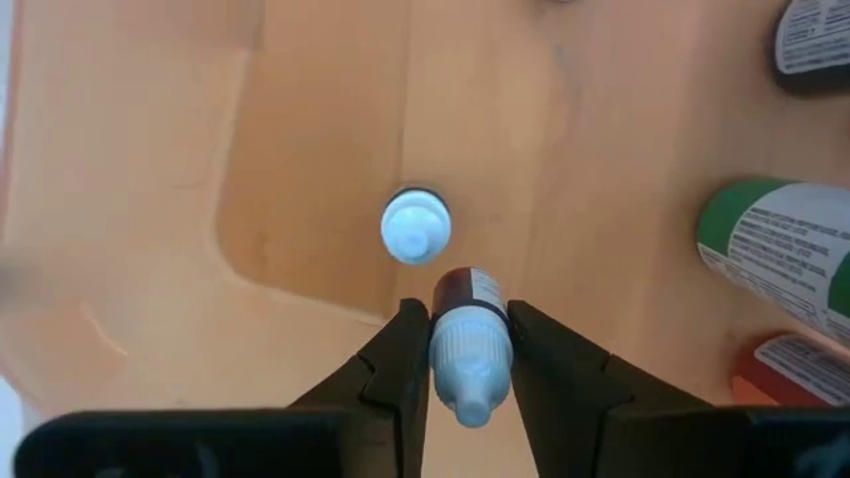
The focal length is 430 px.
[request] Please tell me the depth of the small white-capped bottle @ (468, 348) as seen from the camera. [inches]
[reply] 3.3
